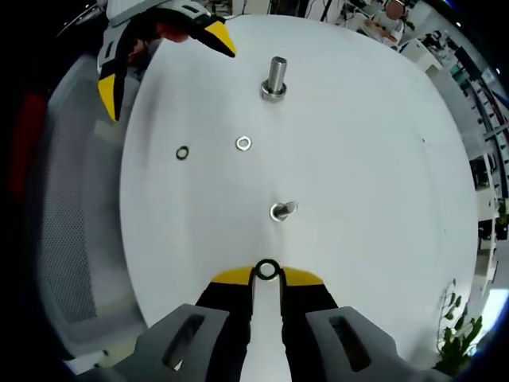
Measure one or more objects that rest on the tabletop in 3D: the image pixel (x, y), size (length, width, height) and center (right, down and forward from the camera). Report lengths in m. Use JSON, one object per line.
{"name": "silver metal bolt", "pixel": [273, 89], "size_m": [0.034, 0.029, 0.067], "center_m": [0.025, -0.146, 0.187]}

